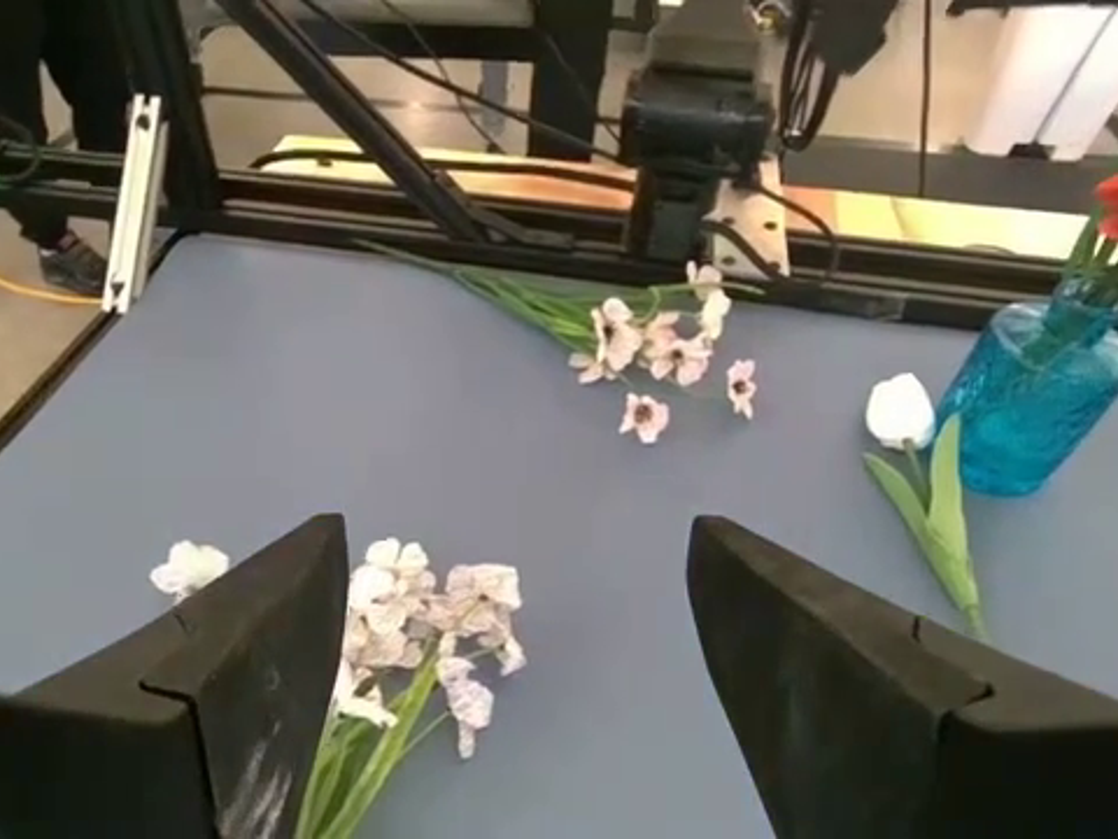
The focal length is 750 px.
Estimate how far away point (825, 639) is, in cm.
7.3
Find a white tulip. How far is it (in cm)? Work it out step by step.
Pixel: (900, 409)
Endpoints: (901, 376), (901, 448)
Apparent span = 448 - 376 = 72 px
Physical span: about 4.1 cm
Distance from the camera = focal length * physical span / apparent span = 750 * 4.1 / 72 = 42.7 cm
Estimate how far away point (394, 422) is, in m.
0.439
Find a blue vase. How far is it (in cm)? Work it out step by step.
Pixel: (1044, 374)
Endpoints: (979, 342), (1088, 429)
Apparent span = sqrt((1088 - 979)^2 + (429 - 342)^2) = 139 px
Physical span: about 6.4 cm
Distance from the camera = focal length * physical span / apparent span = 750 * 6.4 / 139 = 34.5 cm
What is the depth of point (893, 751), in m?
0.065
